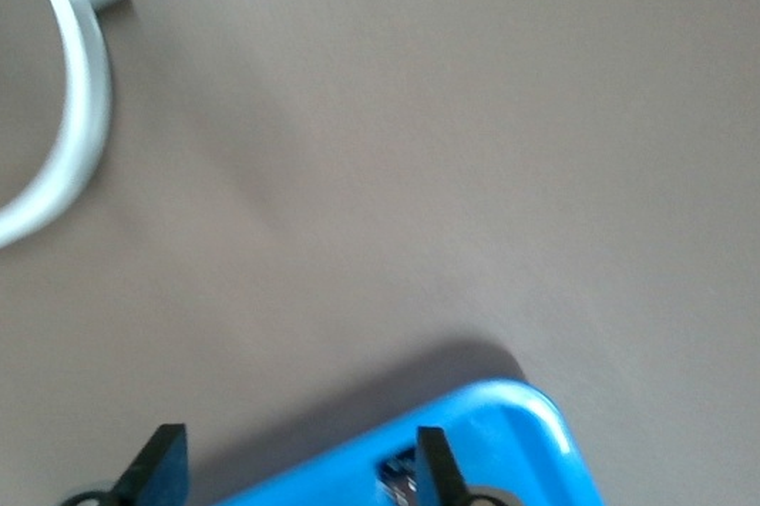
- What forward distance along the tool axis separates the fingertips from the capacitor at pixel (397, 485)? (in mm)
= 127
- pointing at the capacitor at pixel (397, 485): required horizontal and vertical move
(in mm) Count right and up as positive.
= [44, -71]
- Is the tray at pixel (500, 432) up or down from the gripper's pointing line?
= down
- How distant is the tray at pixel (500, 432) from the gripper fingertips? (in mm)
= 184
